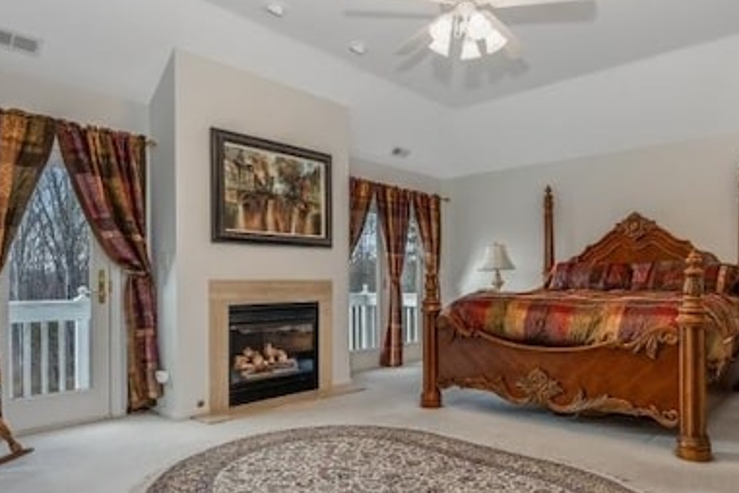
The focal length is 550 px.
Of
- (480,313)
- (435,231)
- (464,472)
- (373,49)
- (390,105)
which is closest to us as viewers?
(464,472)

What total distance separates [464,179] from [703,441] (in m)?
4.71

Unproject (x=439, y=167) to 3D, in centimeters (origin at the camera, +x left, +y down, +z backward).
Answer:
(-91, -96, -697)

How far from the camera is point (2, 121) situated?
389cm

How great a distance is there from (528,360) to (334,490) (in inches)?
68.4

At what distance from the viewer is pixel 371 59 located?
4963mm

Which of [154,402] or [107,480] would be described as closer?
[107,480]

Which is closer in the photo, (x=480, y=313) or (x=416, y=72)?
(x=480, y=313)

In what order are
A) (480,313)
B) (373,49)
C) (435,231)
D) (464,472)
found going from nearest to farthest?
(464,472)
(480,313)
(373,49)
(435,231)

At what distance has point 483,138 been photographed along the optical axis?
6.38 metres

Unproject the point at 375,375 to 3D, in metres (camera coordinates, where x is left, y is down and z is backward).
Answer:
(-0.09, 1.40, -5.87)

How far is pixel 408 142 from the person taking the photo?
6.32 metres

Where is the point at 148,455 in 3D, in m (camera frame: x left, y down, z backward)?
(1.26, 1.22, -3.29)

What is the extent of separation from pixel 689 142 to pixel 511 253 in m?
2.25

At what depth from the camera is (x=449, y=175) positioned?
7.13 meters

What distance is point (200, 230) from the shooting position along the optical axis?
4.41m

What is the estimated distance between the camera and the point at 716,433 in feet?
10.5

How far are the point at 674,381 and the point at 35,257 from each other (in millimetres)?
4263

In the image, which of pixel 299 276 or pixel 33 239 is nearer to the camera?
pixel 33 239

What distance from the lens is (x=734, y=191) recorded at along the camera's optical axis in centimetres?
471

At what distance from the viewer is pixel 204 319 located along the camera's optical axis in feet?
14.3

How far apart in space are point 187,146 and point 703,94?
168 inches

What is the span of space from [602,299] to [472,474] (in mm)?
1780
